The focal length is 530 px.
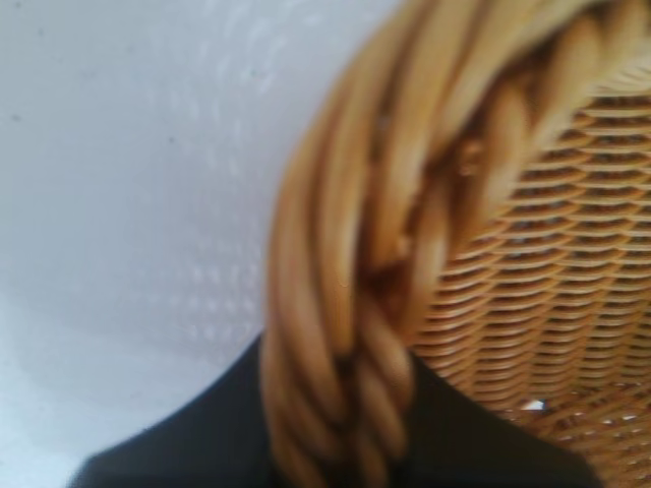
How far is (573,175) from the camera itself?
0.503ft

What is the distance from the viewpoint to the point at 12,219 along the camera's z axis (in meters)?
0.120

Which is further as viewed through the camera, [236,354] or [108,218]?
[236,354]

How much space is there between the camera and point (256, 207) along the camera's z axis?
137mm

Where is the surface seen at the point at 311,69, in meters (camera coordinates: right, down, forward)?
(-0.005, -0.039, 0.126)

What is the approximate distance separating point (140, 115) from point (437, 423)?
0.091 metres

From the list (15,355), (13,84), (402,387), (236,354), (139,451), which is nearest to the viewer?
(139,451)

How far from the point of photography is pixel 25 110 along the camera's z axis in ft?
0.366

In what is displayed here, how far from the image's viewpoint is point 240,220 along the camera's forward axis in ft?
0.451

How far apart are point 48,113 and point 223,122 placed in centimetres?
3.7

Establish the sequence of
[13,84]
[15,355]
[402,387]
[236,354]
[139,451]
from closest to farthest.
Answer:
[139,451] < [402,387] < [13,84] < [15,355] < [236,354]

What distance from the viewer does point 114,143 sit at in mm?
120

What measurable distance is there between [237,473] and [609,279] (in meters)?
0.151

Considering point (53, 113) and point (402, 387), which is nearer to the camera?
point (402, 387)

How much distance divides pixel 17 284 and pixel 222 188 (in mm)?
53

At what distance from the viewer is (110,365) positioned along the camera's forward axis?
0.474 feet

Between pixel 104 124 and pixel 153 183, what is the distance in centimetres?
1.7

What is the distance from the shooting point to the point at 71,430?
15.0 centimetres

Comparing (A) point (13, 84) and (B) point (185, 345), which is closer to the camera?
(A) point (13, 84)

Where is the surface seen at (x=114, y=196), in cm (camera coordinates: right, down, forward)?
(-5.1, -0.8, 12.5)

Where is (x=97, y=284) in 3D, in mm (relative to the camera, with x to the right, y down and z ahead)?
(-59, 14, 133)

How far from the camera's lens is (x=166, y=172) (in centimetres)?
12.6
